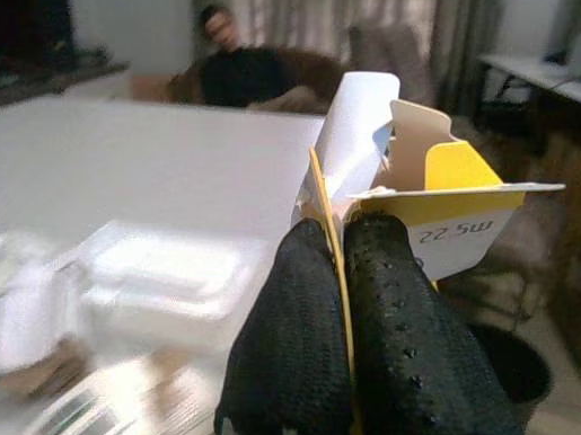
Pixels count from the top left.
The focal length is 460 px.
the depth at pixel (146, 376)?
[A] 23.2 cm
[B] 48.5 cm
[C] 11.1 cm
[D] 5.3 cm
[A] 23.2 cm

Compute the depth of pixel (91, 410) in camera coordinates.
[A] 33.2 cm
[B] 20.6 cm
[B] 20.6 cm

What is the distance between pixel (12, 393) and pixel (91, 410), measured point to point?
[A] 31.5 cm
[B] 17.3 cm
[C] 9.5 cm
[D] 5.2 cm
[C] 9.5 cm

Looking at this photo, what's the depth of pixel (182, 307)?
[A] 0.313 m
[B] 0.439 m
[A] 0.313 m

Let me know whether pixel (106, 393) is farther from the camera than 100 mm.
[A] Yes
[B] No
[A] Yes

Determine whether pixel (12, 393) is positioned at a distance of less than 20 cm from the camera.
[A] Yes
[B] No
[B] No

